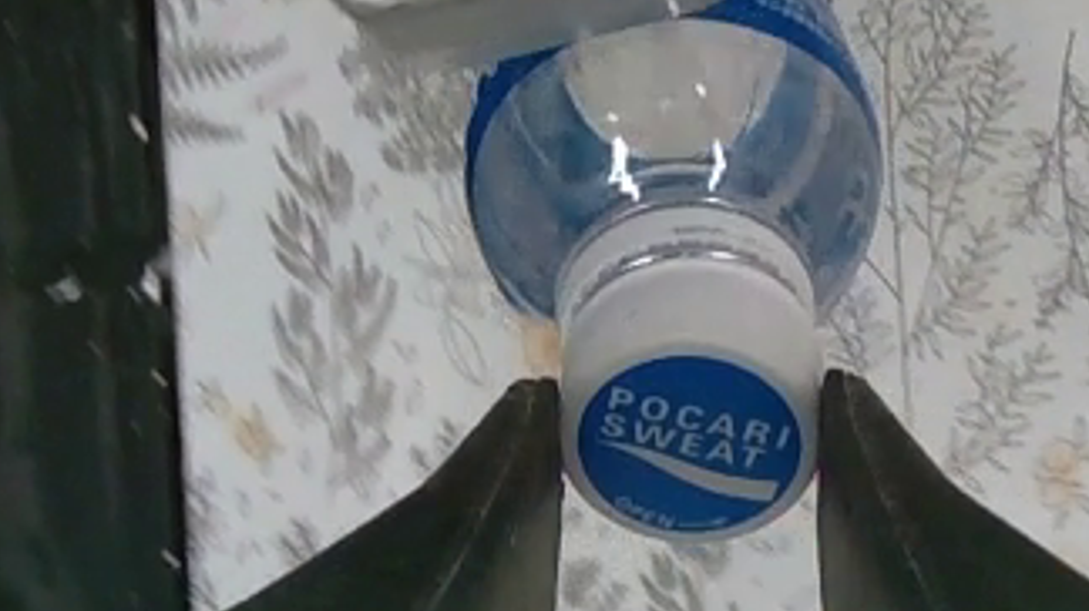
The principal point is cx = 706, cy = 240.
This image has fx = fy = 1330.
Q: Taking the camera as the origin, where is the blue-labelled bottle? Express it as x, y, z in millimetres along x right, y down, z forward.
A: [-4, -8, 165]
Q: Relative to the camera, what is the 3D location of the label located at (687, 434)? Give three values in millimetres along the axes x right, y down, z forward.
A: [-2, 20, 138]
